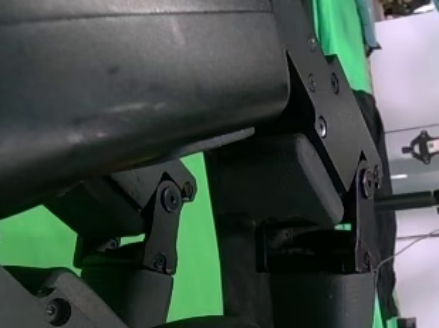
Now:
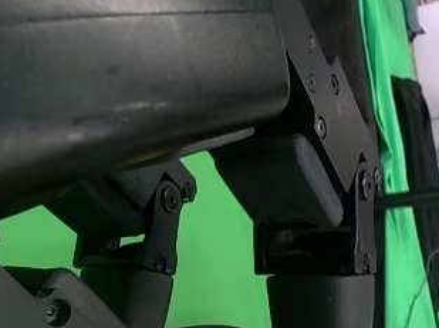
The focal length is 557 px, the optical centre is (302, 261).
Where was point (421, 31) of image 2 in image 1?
[377, 47]
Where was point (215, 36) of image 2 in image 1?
moved
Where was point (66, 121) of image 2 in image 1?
on the gripper
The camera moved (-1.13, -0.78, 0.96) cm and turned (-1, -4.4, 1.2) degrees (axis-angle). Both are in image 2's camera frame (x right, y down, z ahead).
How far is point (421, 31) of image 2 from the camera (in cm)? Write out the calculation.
Match in image 1: (377, 47)
Lens distortion: small
Without the rotation = (377, 47) rotated by (1, 4.4, -1.2) degrees = (417, 31)
Disparity in x = 417 - 421 = -4 px, too small to triangulate
Depth by eye ≈ 178.1 cm
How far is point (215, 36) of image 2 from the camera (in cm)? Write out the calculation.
Match in image 1: it moved, so can't triangulate
Depth by eye ≈ 7.9 cm
